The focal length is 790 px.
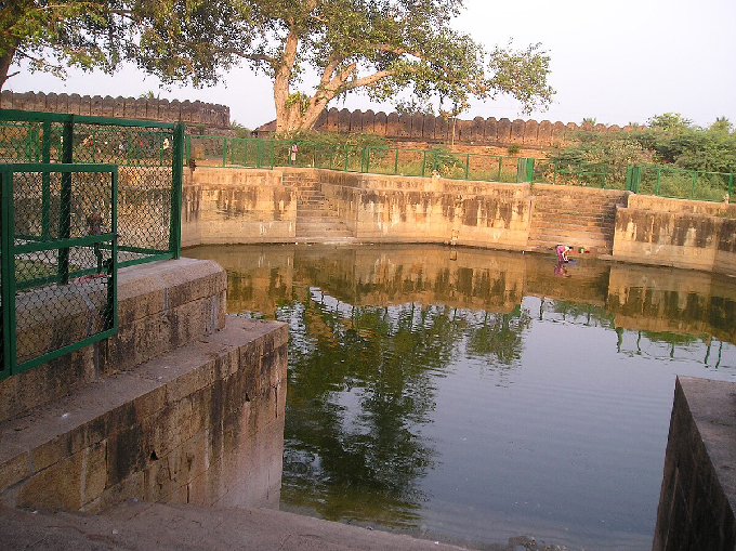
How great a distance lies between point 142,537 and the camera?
4.13 meters

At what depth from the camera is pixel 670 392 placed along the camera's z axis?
11180 millimetres

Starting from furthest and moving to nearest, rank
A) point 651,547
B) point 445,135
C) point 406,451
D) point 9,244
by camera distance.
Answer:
point 445,135, point 406,451, point 651,547, point 9,244

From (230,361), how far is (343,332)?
7.46m

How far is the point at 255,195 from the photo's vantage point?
22797 millimetres

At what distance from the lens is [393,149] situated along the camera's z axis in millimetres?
26141

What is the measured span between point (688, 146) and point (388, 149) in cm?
1163

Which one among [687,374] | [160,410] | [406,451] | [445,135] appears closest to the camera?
[160,410]

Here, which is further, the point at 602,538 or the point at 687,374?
the point at 687,374

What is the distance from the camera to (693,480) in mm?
5152

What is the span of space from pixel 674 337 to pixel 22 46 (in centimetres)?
1753

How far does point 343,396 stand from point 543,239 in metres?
15.7

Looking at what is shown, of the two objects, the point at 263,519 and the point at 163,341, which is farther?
the point at 163,341

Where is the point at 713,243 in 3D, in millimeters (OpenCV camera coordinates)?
(9627, -904, 21875)

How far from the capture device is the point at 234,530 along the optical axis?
14.6ft

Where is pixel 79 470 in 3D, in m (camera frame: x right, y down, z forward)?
(-1.62, 1.09, 4.40)

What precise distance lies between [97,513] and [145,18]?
22.7 m

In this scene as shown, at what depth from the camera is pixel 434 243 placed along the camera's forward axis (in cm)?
2469

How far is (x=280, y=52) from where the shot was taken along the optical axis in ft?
95.6

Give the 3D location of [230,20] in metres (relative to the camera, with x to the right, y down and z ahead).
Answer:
(-4.93, -9.12, 28.06)

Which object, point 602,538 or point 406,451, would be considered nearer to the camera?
point 602,538

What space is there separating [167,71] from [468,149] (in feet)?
43.4

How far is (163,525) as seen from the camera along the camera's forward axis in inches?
175
